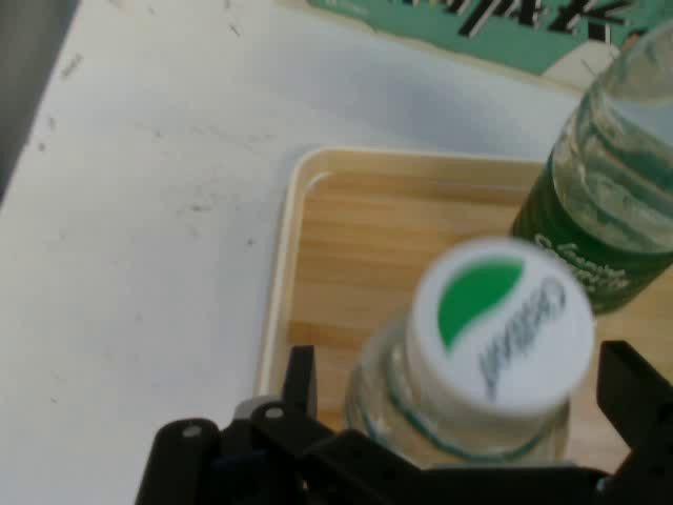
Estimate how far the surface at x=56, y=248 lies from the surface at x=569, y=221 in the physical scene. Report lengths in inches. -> approximately 9.9 inches
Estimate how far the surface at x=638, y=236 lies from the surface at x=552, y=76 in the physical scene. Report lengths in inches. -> approximately 7.2 inches
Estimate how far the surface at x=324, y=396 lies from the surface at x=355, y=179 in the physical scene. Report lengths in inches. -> approximately 4.6 inches
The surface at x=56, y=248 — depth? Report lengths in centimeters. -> approximately 33.3 centimeters
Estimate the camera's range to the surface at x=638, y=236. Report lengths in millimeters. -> approximately 212 millimeters
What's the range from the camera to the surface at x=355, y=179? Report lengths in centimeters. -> approximately 34.4 centimeters
